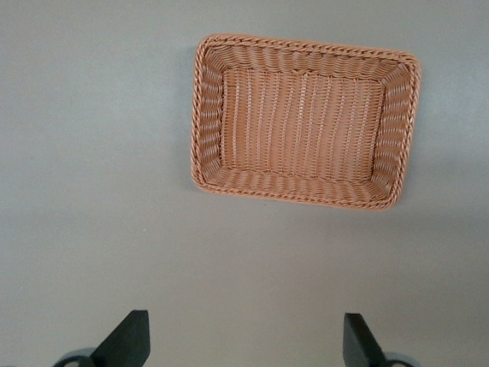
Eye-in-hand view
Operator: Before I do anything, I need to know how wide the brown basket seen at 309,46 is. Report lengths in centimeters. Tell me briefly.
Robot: About 24.5 centimeters across.
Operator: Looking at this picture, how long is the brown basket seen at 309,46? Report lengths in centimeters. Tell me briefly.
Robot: About 34.4 centimeters.
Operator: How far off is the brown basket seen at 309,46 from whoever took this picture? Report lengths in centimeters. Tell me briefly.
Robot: It's 49.4 centimeters away.
